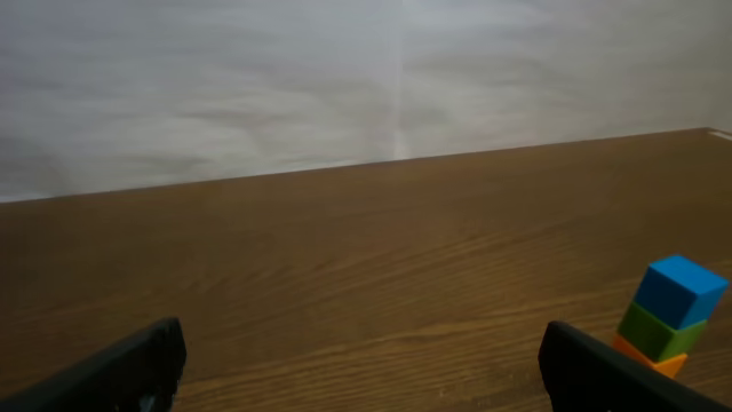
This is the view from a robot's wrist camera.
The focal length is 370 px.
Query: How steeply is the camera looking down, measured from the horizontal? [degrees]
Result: 29 deg.
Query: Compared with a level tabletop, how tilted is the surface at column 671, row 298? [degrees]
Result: 89 deg.
